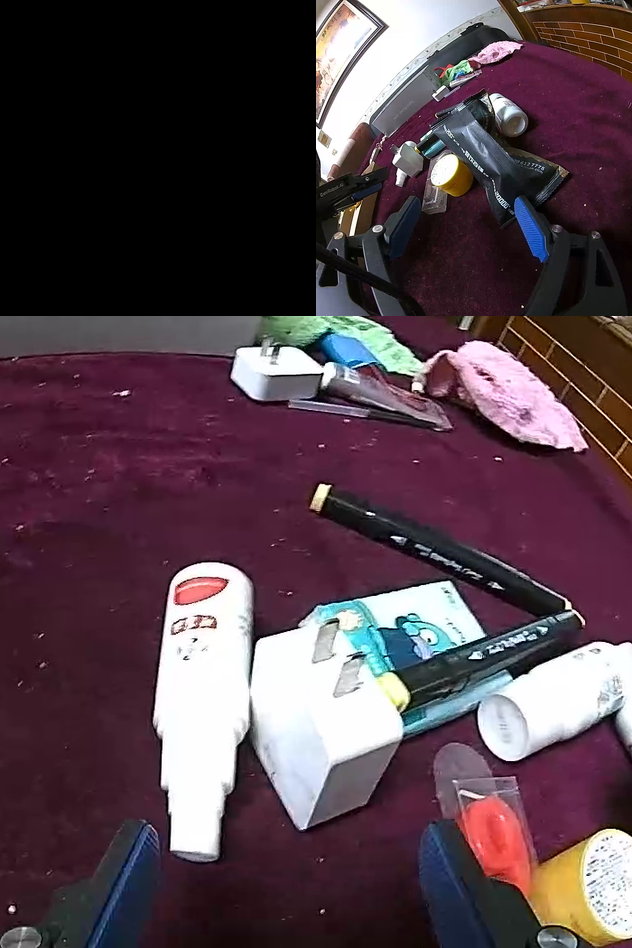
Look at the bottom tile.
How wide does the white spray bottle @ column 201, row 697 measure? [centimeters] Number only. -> 3.0
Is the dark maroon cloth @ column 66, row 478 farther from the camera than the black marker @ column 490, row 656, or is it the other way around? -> dark maroon cloth
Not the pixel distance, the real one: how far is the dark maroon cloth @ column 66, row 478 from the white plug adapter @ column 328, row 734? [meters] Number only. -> 0.185
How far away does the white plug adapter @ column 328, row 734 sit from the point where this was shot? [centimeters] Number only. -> 13.7
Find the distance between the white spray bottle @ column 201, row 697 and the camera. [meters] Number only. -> 0.161
